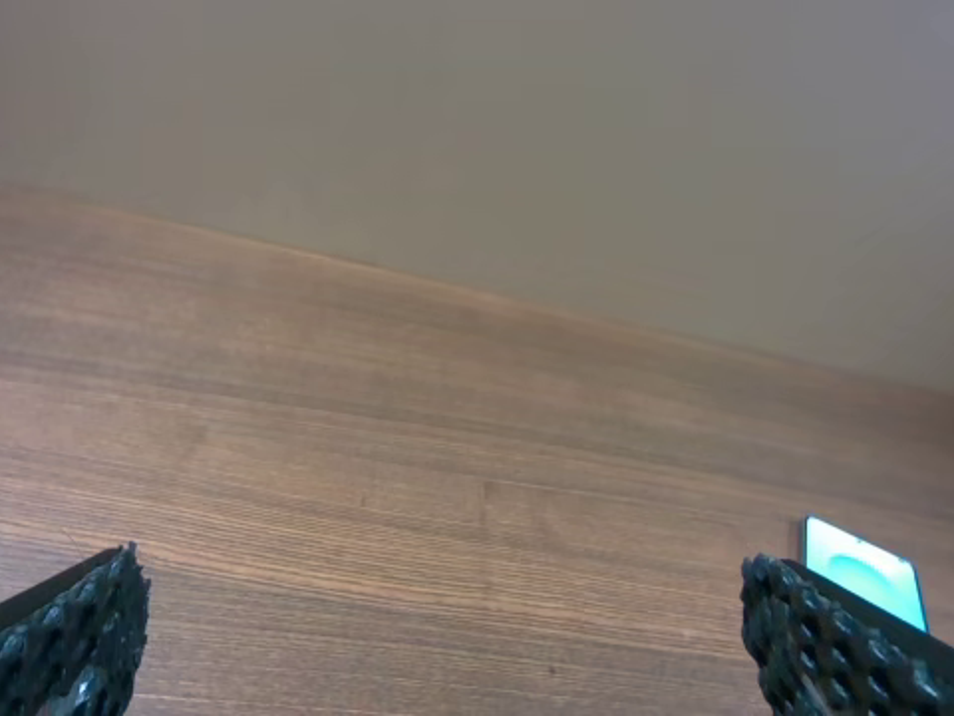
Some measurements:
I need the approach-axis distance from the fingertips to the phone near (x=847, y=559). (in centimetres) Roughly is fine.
The phone near (x=847, y=559): 23 centimeters.

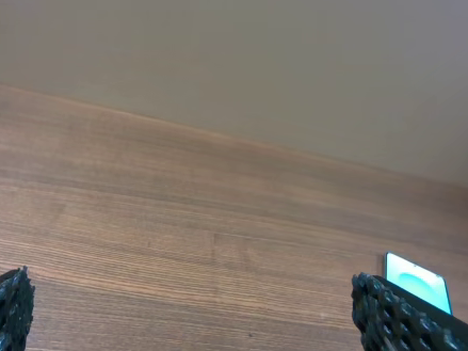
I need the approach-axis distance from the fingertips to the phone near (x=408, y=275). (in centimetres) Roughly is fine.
The phone near (x=408, y=275): 23 centimeters.

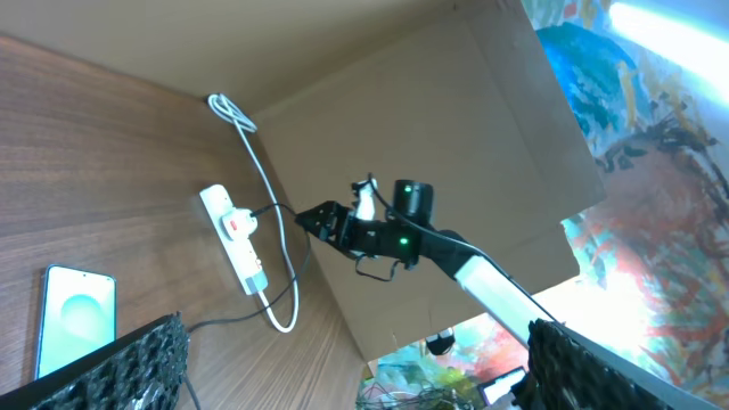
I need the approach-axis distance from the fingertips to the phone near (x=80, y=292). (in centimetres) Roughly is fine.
The phone near (x=80, y=292): 21 centimeters.

